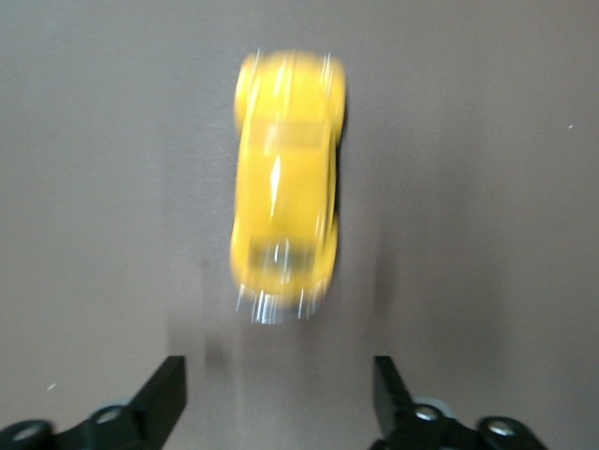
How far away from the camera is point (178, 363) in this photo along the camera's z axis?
0.477 feet

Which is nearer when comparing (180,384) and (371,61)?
(180,384)

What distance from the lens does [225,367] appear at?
178 millimetres

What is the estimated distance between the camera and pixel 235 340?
0.178 metres

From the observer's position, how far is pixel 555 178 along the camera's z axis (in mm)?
173

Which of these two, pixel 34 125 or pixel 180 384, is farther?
pixel 34 125

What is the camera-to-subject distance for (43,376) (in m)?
0.180

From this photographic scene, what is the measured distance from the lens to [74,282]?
0.179 m

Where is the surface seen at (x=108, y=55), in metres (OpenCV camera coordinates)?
(-0.095, -0.085, 0.176)

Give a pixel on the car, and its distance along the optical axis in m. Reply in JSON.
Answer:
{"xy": [285, 179], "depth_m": 0.141}

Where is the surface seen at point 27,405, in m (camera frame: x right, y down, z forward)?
(-0.137, 0.088, 0.180)

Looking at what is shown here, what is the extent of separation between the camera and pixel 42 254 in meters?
0.179

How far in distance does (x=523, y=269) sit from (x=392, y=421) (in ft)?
0.352

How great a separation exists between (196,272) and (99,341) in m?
0.060

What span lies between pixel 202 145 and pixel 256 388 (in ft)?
0.399

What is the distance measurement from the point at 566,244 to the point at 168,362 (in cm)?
18.9

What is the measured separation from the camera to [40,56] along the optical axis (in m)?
0.176

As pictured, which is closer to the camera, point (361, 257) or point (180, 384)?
point (180, 384)
